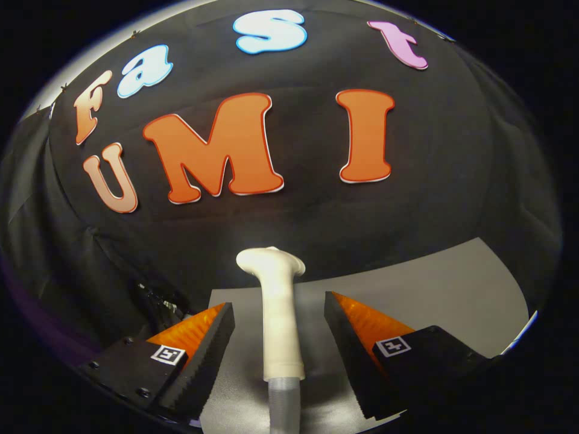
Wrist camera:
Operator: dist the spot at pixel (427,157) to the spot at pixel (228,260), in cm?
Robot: around 81.6 centimetres
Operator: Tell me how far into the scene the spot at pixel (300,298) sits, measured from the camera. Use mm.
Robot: around 250 millimetres
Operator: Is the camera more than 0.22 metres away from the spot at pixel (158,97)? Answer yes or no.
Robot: yes
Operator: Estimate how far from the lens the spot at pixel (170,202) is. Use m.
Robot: around 0.557 metres
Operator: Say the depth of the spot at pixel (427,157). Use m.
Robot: around 0.470 metres
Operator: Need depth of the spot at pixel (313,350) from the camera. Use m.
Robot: around 0.176 metres
